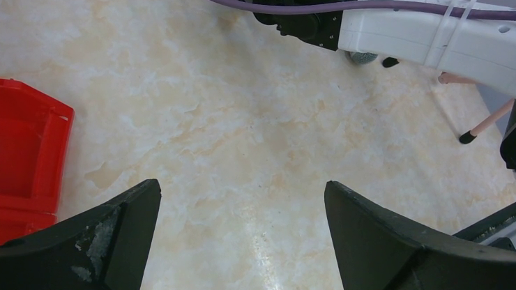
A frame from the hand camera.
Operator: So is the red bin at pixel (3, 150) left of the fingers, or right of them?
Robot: left
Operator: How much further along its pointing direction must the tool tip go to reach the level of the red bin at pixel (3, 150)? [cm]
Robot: 13.3
